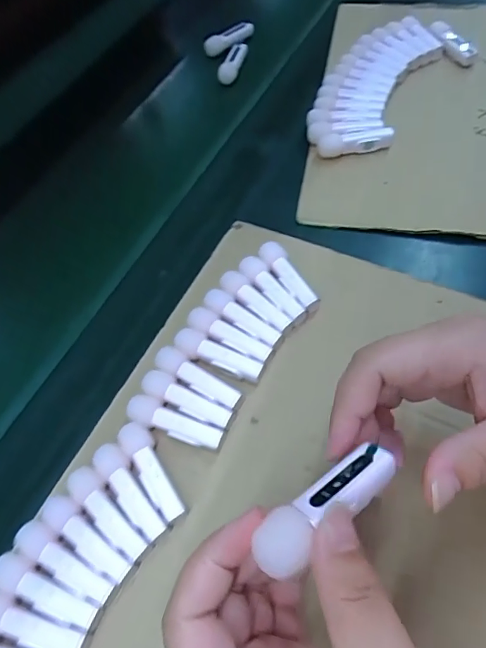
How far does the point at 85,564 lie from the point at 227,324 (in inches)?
6.55

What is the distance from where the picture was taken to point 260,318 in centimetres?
33.0

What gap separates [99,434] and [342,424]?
0.165 meters

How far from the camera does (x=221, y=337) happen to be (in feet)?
1.061

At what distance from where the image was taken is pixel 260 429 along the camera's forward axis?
30.2cm

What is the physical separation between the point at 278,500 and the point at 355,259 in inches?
7.35

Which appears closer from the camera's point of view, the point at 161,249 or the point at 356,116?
the point at 161,249

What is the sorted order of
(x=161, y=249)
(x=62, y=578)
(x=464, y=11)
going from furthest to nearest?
1. (x=464, y=11)
2. (x=161, y=249)
3. (x=62, y=578)

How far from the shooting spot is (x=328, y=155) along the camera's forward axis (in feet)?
1.409

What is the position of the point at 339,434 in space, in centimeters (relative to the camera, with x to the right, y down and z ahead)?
(3.9, 4.5, 19.4)

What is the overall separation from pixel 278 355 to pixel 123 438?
0.117 meters

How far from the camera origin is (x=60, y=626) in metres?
0.242

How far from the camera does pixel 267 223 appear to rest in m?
0.395

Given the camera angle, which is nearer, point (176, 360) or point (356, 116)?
point (176, 360)

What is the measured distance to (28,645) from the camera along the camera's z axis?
238mm

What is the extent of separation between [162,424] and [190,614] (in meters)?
0.150

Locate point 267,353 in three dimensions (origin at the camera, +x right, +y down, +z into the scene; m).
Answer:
(0.016, 0.020, 0.315)

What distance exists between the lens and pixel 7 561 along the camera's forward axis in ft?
0.850

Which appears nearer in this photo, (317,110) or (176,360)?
(176,360)

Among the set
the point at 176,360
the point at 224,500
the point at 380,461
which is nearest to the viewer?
the point at 380,461

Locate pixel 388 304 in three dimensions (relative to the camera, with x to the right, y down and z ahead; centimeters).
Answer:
(10.5, -1.4, 34.6)

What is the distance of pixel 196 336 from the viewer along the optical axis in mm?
324

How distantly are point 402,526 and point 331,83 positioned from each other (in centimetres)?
39.4
